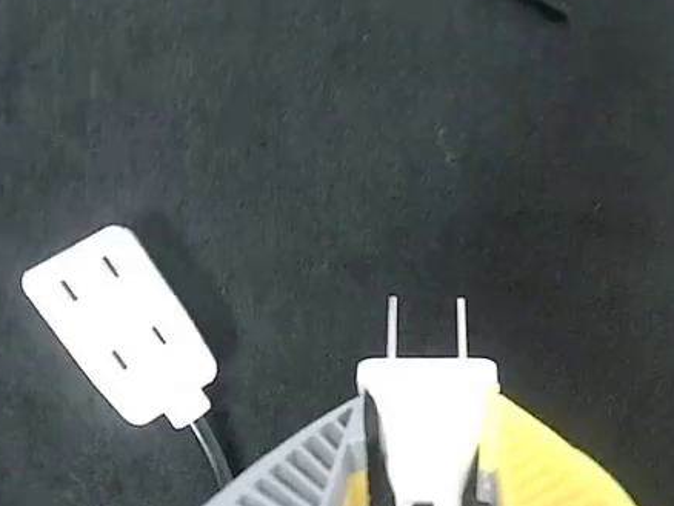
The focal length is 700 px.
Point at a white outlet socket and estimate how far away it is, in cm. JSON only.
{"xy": [119, 343], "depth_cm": 19.2}
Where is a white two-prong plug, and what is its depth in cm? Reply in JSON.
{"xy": [425, 383], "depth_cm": 12.8}
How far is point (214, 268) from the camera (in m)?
0.213
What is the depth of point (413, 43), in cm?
22.7
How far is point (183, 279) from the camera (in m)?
0.211
